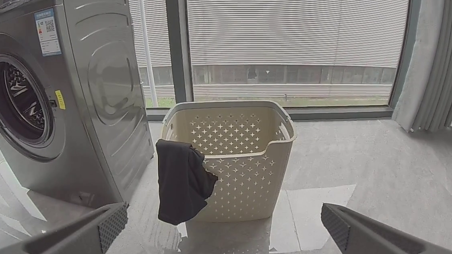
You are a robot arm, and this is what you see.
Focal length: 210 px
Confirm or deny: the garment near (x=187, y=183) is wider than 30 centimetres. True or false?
False.
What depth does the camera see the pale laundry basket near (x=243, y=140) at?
78.5 centimetres.
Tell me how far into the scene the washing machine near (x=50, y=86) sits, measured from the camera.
46.5 centimetres.
